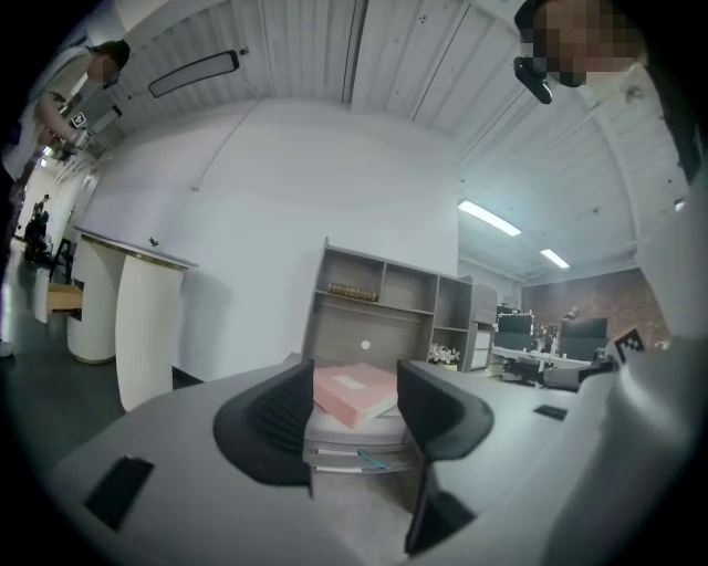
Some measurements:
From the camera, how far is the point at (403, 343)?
893 millimeters.

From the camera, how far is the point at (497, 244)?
2924 millimeters.

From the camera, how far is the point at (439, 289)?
970 millimeters.

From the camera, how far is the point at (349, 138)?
1077 millimeters.

